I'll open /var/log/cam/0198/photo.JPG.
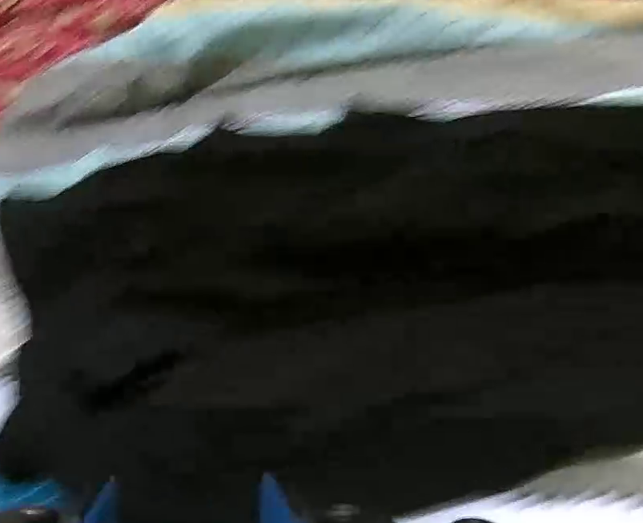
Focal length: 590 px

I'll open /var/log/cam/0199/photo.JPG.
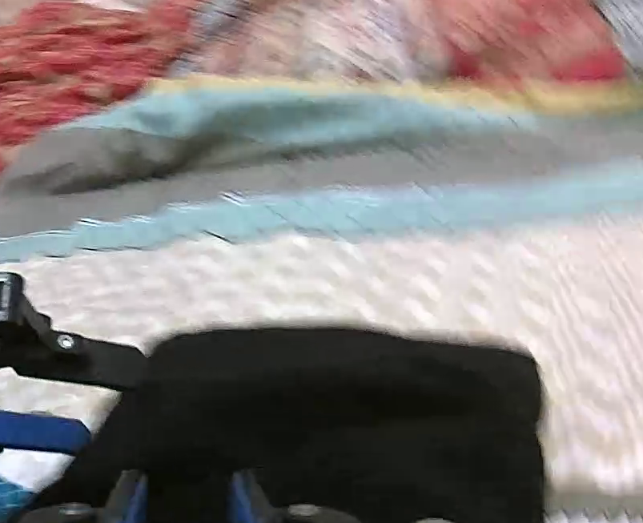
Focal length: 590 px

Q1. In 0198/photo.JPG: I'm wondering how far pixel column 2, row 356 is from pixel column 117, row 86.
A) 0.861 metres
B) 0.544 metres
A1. B

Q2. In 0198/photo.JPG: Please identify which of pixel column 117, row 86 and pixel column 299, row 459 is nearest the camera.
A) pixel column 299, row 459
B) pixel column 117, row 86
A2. A

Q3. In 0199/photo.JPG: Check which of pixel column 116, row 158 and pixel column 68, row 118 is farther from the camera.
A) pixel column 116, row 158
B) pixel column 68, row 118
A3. B

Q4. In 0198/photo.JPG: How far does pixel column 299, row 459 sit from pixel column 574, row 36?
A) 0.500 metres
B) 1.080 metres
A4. A

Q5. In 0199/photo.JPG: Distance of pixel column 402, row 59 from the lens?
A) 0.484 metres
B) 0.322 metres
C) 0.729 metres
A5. C

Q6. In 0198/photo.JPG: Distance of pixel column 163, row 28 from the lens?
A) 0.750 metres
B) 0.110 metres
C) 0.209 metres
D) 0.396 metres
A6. A

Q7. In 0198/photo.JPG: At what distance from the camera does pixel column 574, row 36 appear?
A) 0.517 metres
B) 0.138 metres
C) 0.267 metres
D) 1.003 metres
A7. A

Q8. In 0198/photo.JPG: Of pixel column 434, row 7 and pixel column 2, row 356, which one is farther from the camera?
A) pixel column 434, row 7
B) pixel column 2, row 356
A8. A

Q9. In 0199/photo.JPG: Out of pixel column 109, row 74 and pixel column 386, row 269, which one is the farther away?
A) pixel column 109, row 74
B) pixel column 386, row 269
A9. A

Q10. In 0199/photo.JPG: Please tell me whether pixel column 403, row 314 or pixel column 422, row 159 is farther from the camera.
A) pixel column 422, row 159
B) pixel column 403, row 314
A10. A

